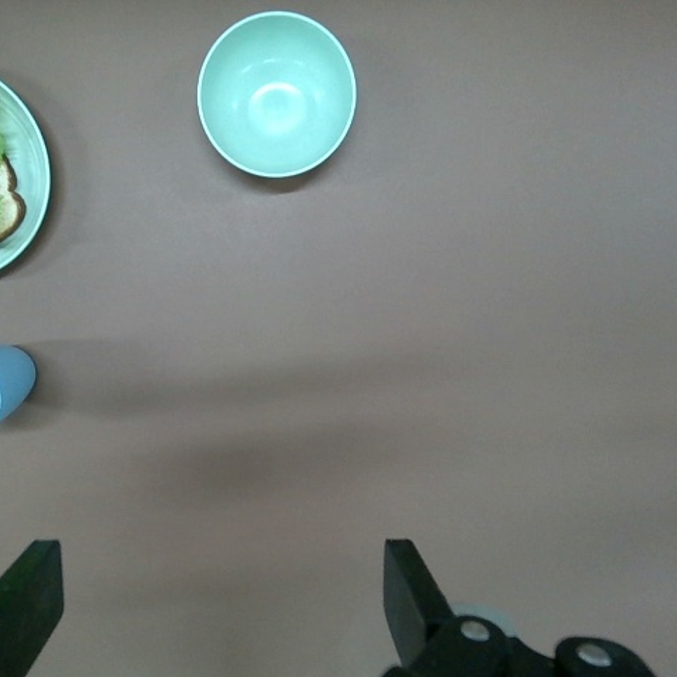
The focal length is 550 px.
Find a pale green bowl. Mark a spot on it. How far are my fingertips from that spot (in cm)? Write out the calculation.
Where the fingertips would meet: at (225, 551), depth ~ 16.4 cm
Pale green bowl: at (275, 78), depth ~ 50.1 cm
Ahead = object depth - fingertip depth = 50.1 - 16.4 = 33.7 cm
Right of the fingertips ~ 2.5 cm
Down from the fingertips ~ -30.7 cm
Straight-line distance = sqrt(ahead**2 + right**2 + down**2) = sqrt(33.7**2 + 2.5**2 + (-30.7)**2) = 45.7 cm
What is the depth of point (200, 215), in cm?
53.1
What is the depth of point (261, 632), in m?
0.598
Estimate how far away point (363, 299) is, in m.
0.543
